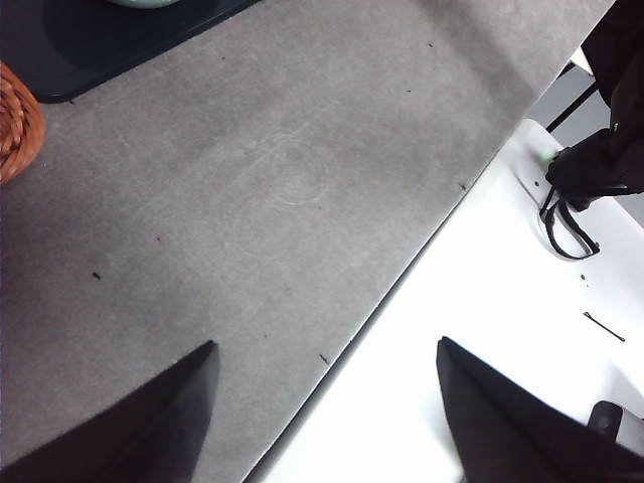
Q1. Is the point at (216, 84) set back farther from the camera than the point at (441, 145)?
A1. Nope.

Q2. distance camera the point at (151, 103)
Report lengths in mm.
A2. 331 millimetres.

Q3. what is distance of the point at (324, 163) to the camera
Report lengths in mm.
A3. 379 millimetres.

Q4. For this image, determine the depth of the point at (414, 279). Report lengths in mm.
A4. 380 millimetres.

